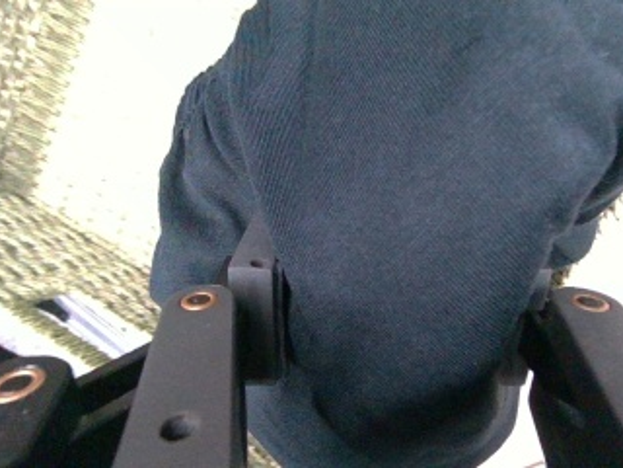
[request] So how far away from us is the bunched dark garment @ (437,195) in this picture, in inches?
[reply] about 2.8 in
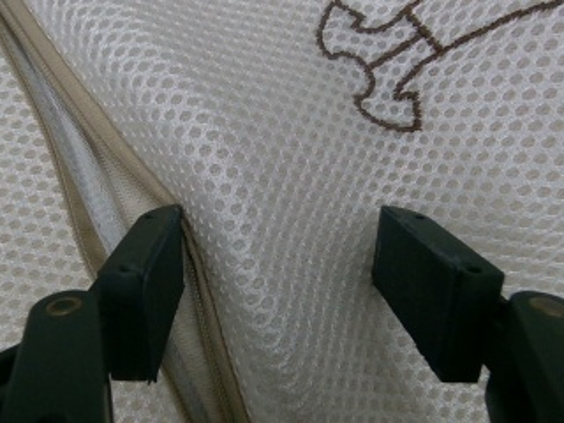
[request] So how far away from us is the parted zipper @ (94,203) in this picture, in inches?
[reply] about 3.6 in
